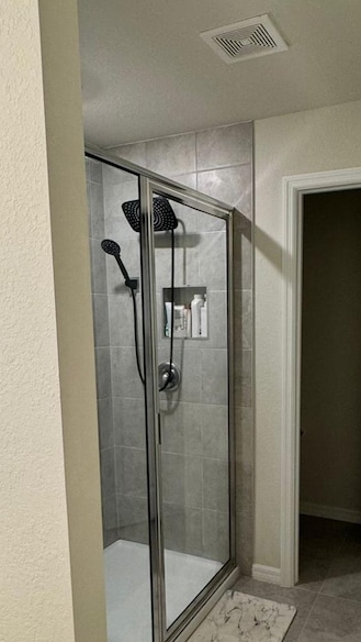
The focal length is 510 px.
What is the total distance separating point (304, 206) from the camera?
3.42 meters

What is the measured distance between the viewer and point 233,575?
2545mm

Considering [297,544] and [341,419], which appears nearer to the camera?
[297,544]

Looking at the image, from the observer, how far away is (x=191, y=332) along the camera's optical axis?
248 cm

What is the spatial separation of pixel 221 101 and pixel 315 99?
1.33 ft

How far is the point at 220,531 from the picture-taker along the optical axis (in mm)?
2582

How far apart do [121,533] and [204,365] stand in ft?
2.92

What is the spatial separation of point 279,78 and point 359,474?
96.1 inches

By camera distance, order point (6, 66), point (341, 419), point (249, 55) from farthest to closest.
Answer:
point (341, 419) > point (249, 55) > point (6, 66)

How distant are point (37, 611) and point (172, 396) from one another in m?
1.35

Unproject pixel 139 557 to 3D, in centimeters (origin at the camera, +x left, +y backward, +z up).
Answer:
(18, -212, -104)

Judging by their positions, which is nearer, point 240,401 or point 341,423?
point 240,401

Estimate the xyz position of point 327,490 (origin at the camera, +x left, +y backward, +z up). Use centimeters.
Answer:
(-103, -339, -120)

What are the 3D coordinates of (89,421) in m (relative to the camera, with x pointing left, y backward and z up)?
(0.21, -1.17, -0.24)

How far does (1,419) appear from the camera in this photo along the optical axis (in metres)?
1.18

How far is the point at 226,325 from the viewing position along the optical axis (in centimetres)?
257

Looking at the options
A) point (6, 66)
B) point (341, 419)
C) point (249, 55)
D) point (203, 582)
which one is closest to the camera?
point (6, 66)

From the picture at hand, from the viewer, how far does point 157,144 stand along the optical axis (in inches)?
110

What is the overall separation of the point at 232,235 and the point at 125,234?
0.65m

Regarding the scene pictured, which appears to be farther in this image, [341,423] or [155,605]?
[341,423]

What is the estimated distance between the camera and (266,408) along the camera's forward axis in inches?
99.2

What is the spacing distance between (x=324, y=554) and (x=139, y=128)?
2545 millimetres

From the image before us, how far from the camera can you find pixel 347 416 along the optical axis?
131 inches
